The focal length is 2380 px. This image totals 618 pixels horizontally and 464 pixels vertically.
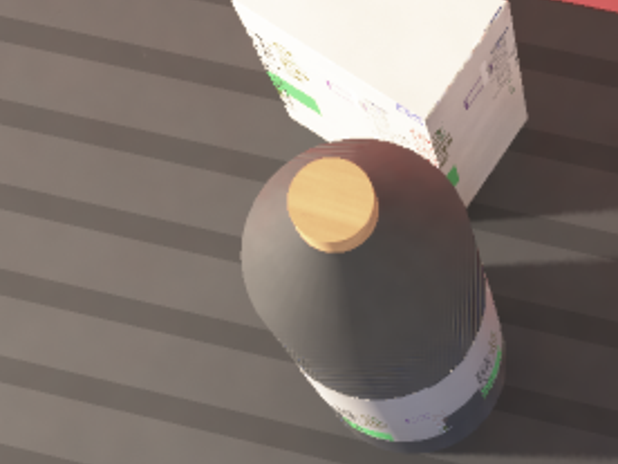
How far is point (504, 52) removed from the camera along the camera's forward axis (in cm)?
101.9

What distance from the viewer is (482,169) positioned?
1.114 meters

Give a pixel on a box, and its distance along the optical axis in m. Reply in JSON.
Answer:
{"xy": [384, 41], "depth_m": 0.975}

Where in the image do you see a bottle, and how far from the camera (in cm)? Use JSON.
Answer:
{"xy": [377, 292], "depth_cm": 85.6}

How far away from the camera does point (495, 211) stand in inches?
44.51

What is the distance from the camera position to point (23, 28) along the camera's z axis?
1184 mm

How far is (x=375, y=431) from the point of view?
3.451ft

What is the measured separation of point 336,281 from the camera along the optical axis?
2.786ft

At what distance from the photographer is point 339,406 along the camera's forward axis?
1015 mm
